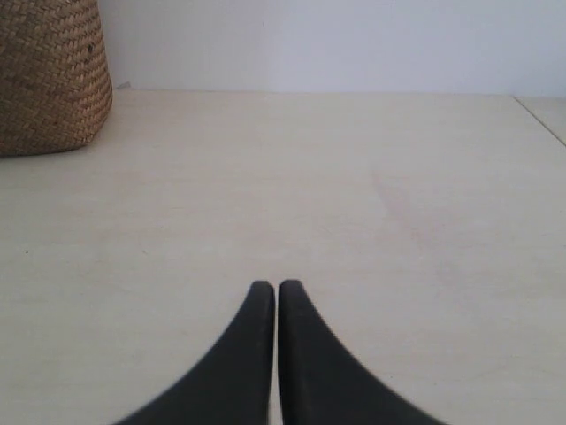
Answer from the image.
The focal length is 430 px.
Q: Camera distance of pixel (445, 240)?
A: 39.7 centimetres.
Q: Depth estimate for pixel (224, 283), please.
A: 35.0 centimetres.
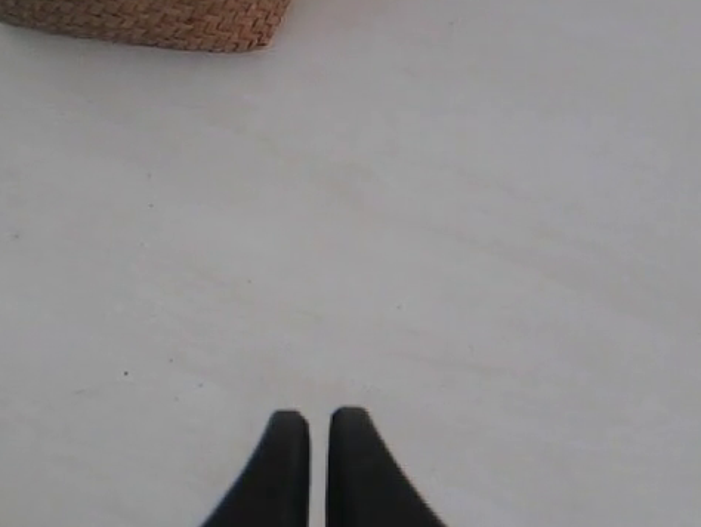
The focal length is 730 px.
Q: Camera distance of pixel (151, 299)?
A: 33.4 centimetres.
Q: Depth estimate for pixel (506, 105), please.
A: 34.6 centimetres.
